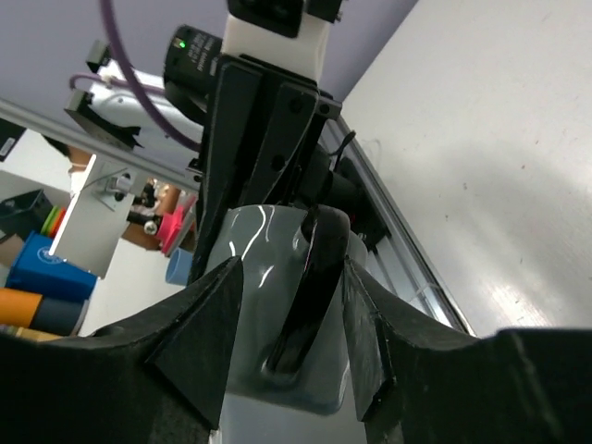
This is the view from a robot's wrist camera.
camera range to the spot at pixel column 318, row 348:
157 millimetres
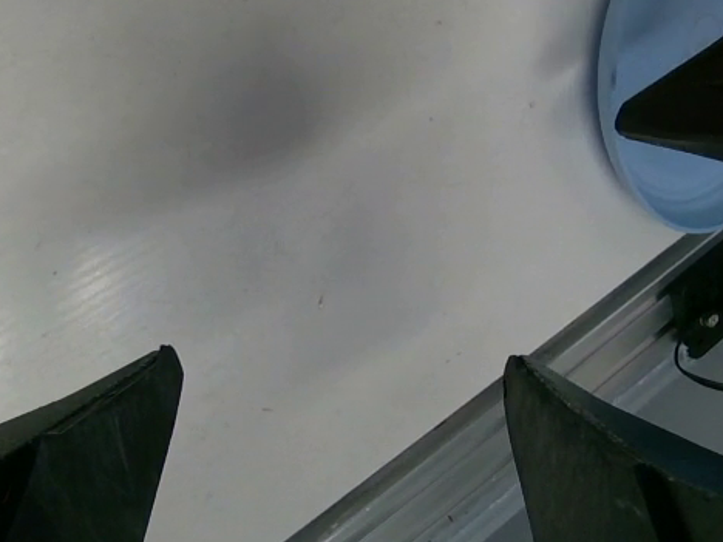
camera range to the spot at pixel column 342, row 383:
306 millimetres
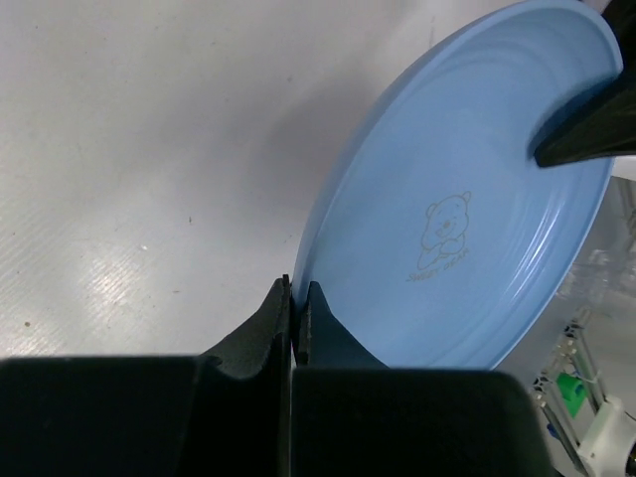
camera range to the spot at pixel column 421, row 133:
148 millimetres
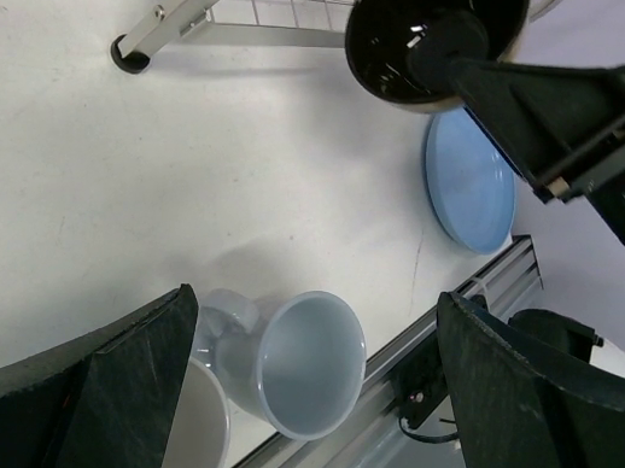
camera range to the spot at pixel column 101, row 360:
93 millimetres
